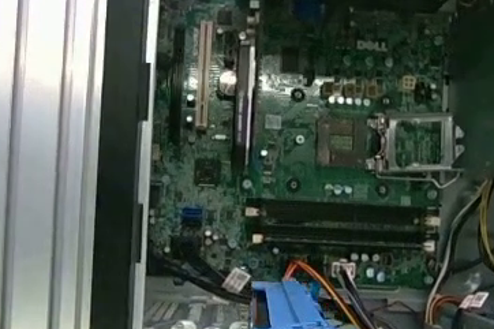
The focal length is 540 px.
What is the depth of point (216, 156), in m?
0.444
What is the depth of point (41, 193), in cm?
45.0
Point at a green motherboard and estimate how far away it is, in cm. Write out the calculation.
Location: (310, 195)
Edge pixels: (288, 261), (306, 22)
Size in the image = sqrt((306 - 288)**2 + (261 - 22)**2) = 240 px
Actual size ~ 20.0 cm
Distance = focal length * actual size / size in the image = 540 * 20.0 / 240 = 45.0 cm
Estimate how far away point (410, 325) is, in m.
0.459
